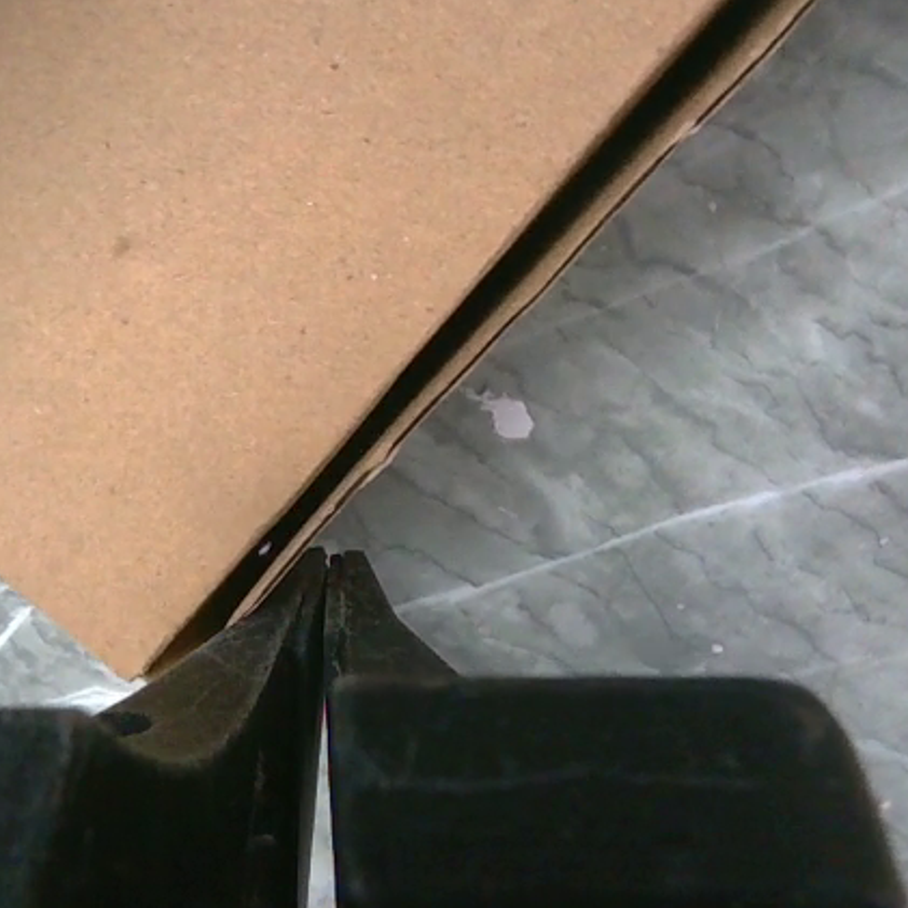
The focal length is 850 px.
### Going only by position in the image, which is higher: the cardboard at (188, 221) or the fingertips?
the cardboard at (188, 221)

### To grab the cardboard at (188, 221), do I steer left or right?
left

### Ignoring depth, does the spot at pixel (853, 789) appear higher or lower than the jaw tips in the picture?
lower

